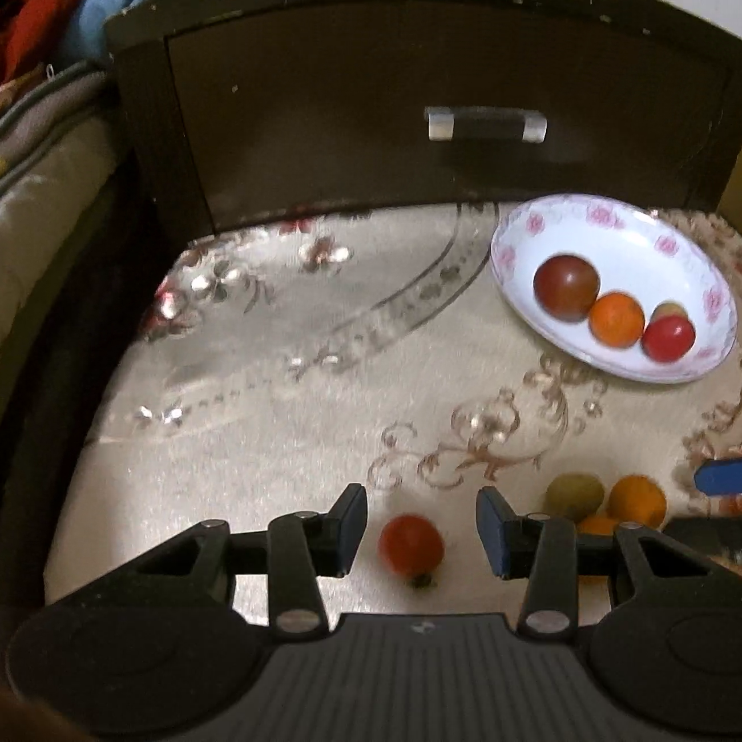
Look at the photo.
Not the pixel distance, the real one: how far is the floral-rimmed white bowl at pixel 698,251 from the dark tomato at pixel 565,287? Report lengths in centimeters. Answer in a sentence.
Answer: Going straight from the floral-rimmed white bowl at pixel 698,251 to the dark tomato at pixel 565,287 covers 14.0 centimeters.
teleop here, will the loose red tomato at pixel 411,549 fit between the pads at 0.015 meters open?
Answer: Nope
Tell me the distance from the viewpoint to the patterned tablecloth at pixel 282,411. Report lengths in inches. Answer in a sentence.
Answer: Seen from the camera, the patterned tablecloth at pixel 282,411 lies at a depth of 8.9 inches.
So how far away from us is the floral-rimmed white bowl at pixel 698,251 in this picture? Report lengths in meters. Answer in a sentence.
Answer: From the viewpoint of this photo, the floral-rimmed white bowl at pixel 698,251 is 0.263 meters away.
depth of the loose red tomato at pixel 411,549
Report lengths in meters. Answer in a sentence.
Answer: In camera coordinates, the loose red tomato at pixel 411,549 has a depth of 0.167 meters.
